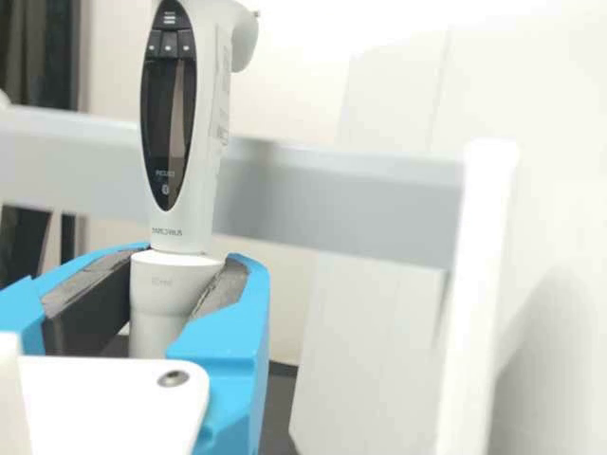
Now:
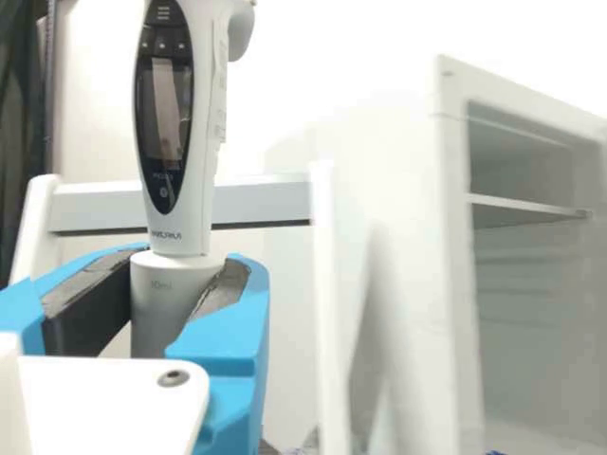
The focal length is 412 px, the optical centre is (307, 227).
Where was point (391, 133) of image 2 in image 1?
out of view
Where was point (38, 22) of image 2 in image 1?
out of view
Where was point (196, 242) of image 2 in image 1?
moved
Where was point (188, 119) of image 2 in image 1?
moved
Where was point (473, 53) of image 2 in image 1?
out of view
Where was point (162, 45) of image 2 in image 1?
moved
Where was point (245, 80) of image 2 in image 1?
out of view
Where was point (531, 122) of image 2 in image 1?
out of view
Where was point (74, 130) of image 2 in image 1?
out of view
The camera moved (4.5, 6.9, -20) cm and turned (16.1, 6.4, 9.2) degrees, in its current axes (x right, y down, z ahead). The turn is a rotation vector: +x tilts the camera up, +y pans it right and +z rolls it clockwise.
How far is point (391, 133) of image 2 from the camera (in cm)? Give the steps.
Match in image 1: out of view, so can't triangulate
Depth ≈ 40.7 cm
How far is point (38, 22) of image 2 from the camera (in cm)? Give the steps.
Match in image 1: out of view, so can't triangulate
Depth ≈ 124.7 cm
